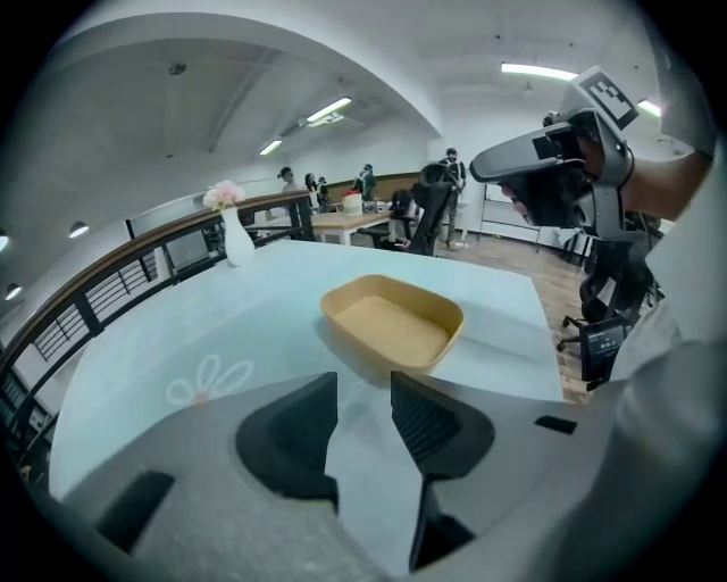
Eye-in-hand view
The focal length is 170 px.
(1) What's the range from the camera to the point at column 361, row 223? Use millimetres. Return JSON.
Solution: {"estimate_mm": 1223}
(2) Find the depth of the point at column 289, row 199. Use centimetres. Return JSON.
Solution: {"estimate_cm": 89}
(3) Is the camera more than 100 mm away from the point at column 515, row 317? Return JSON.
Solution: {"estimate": true}
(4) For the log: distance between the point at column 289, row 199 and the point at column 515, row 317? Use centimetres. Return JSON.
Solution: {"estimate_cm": 111}
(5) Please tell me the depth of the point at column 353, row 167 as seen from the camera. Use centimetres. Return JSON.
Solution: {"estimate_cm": 419}
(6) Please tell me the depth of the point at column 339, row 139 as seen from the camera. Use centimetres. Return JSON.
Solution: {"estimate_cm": 393}
